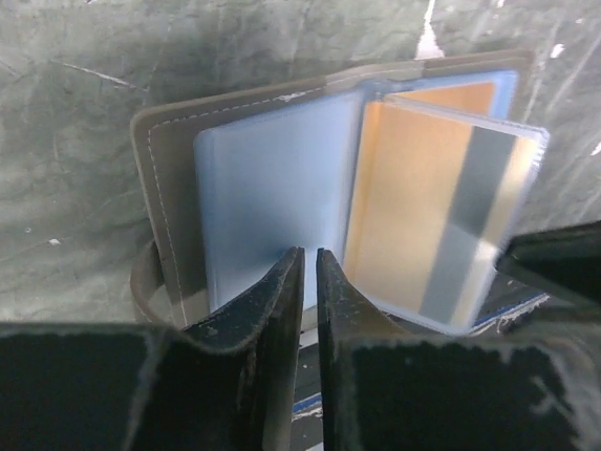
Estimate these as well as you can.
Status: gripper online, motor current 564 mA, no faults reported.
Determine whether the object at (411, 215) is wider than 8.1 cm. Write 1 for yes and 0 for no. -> 0
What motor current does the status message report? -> 564 mA
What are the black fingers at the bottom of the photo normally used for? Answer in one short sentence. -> They are used to grasp and hold objects.
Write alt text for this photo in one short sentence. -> Black gripper fingers reach over an open, stitched item with pale blue and tan panels on a scuffed grey surface.
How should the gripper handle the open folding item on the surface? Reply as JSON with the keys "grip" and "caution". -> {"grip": "Pinch it gently by an outer edge", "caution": "Avoid bending or tearing the loose inner flap"}
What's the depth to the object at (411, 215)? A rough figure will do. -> approximately 15 cm
